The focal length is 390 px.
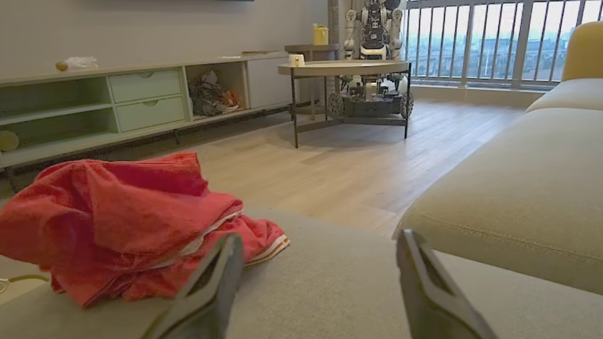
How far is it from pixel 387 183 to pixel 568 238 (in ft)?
3.983

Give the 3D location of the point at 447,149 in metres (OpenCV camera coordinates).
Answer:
(0.835, -0.112, 2.200)

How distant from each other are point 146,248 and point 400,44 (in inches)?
116.88

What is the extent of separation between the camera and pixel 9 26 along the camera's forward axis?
191.4 cm

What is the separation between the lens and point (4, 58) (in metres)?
1.914

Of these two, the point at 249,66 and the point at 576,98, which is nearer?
the point at 576,98

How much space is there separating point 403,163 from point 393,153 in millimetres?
185

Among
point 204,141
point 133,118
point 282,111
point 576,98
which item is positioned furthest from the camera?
point 282,111

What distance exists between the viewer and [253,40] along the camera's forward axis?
3.109 m

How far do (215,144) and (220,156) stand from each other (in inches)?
11.16

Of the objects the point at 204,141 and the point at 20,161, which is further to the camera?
the point at 204,141

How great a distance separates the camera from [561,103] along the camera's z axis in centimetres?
148.5

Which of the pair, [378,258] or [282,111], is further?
[282,111]

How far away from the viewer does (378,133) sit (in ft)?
8.665

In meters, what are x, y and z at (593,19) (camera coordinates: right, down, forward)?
(2.316, -1.193, 3.061)

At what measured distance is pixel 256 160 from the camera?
7.026 feet

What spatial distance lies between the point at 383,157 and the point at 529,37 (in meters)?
2.294

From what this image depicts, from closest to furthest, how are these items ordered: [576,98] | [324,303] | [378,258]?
[324,303]
[378,258]
[576,98]

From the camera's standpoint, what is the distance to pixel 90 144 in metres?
1.978

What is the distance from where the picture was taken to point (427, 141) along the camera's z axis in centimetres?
235.3

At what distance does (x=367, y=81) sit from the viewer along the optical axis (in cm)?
313.6

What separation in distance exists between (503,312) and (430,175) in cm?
154.9

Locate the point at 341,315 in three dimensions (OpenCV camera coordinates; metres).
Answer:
(0.034, 0.125, 0.320)
